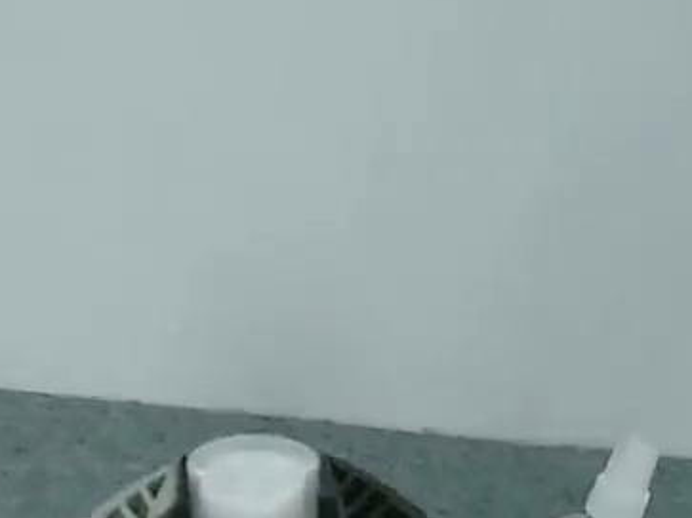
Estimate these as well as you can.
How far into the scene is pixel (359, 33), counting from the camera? 42.4 cm.
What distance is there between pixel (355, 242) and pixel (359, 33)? 11.2 cm.
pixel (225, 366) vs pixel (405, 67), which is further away Pixel (225, 366).
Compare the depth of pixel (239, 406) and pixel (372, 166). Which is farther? Pixel (239, 406).
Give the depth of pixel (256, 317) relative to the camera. 49.7 cm.
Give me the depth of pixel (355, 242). 47.7 cm.
